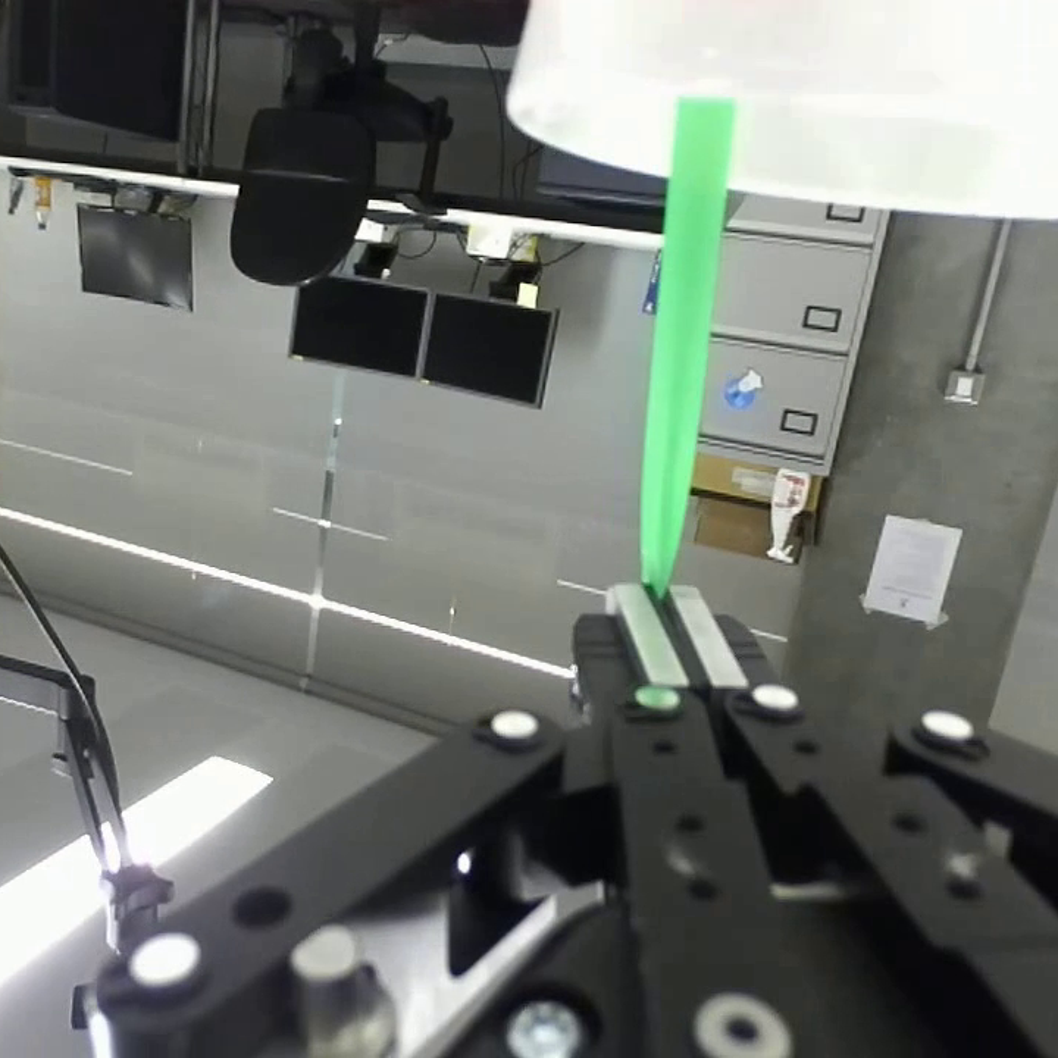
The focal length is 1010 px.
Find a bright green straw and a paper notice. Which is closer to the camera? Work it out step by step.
Bright green straw: pixel (679, 431), depth ≈ 16.2 cm
Paper notice: pixel (914, 563), depth ≈ 299.2 cm
Depths: 16.2 < 299.2
Answer: bright green straw
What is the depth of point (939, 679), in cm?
305.7
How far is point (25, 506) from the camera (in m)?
4.56
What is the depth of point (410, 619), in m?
4.04
